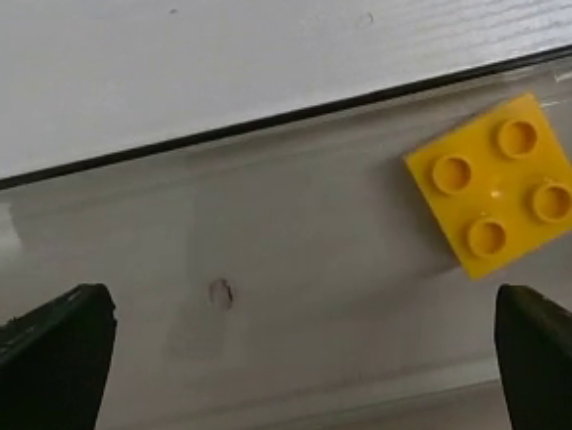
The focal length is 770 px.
Input: Set the gripper width for the yellow face brick @ (x=498, y=178): how wide is it? [metres] Leave out the unit.
Output: 0.031
